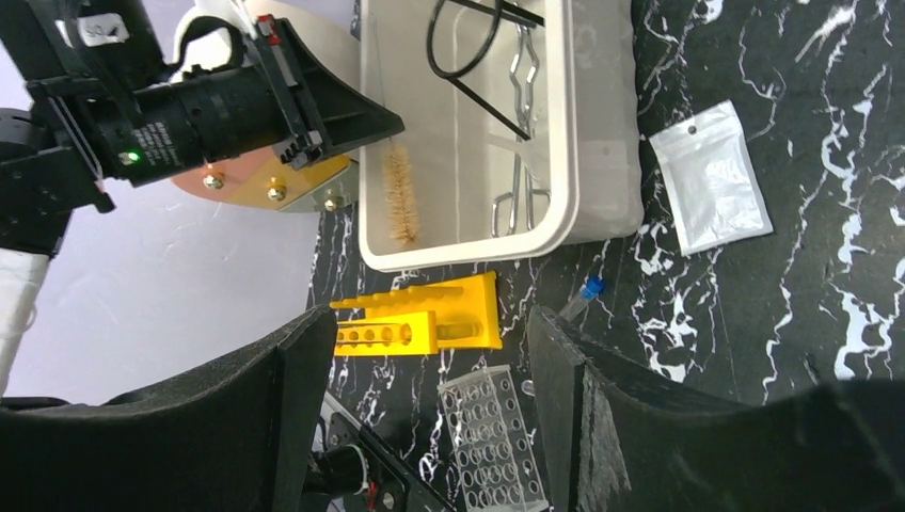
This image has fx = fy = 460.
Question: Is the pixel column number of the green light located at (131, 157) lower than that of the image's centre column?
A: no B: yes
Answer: B

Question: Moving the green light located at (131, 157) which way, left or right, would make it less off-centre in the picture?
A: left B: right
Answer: B

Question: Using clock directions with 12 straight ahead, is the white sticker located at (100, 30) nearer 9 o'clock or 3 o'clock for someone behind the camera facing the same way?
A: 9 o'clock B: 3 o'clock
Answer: A

